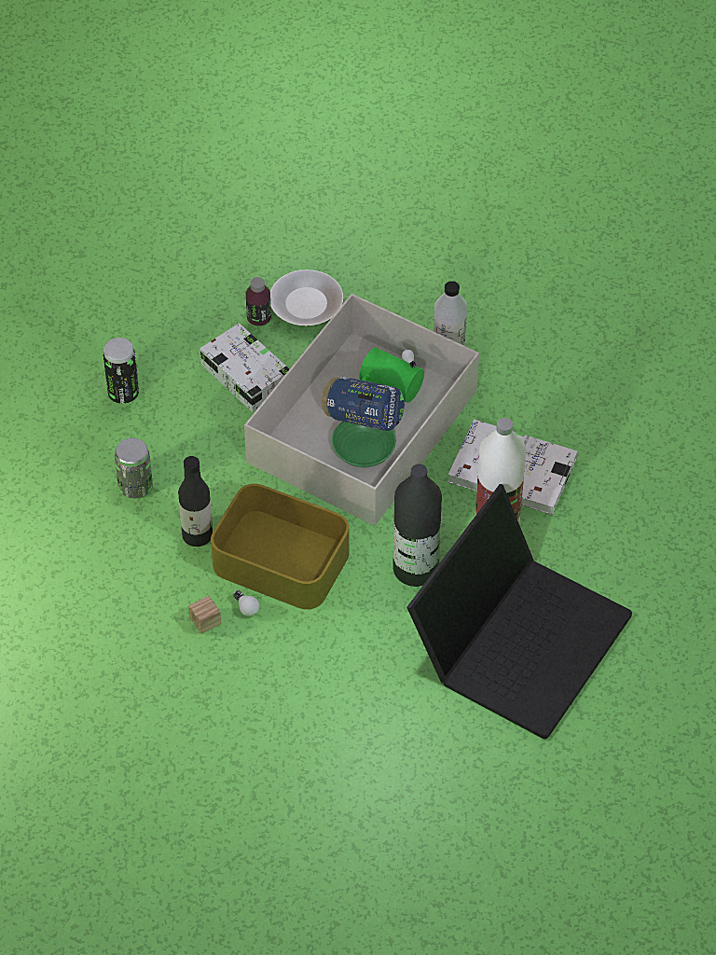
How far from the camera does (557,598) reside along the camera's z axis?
4.847 meters

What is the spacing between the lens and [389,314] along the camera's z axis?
5.141 m

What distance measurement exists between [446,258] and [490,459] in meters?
0.763

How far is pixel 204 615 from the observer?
4784mm

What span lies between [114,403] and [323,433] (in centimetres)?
43.3

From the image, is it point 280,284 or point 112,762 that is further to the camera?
point 280,284

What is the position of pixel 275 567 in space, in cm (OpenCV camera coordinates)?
(-15.9, 17.4, 490.0)

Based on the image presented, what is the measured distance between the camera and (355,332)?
5250 millimetres

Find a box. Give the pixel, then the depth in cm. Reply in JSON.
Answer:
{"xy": [242, 366], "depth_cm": 513.9}

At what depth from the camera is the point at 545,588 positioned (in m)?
4.862

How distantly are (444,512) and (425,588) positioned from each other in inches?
14.77

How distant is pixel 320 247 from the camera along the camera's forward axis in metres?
5.404

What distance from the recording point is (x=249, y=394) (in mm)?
5097

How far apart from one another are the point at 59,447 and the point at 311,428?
0.507 metres

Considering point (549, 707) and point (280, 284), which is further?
point (280, 284)

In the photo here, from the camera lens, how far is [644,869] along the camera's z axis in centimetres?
451.1

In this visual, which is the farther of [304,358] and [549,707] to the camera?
[304,358]

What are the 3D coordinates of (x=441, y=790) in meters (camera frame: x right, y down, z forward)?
(0.151, 0.568, 4.608)
